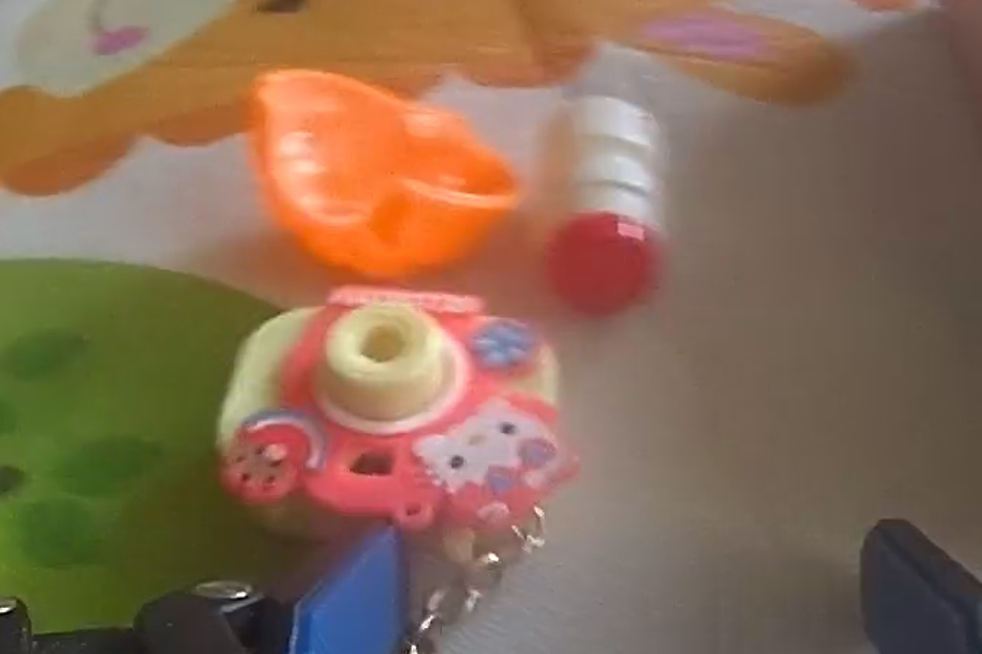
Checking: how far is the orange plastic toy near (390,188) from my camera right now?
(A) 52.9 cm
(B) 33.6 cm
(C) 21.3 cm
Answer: (C) 21.3 cm
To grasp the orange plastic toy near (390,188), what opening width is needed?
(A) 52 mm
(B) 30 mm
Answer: (A) 52 mm
